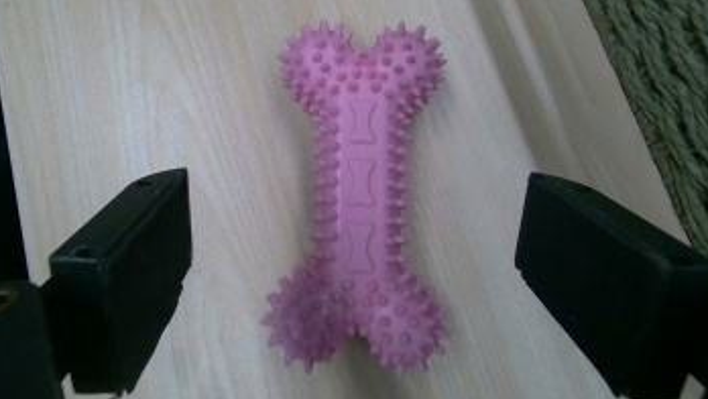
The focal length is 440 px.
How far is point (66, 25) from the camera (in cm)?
19.2
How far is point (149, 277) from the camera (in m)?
0.07
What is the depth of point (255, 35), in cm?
18.6
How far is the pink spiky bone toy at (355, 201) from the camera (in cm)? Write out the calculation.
Physical span ≈ 9.4 cm
Opposite edges: (355, 49), (355, 332)
Apparent span = 332 - 49 = 283 px
Depth = focal length * physical span / apparent span = 440 * 9.4 / 283 = 14.6 cm
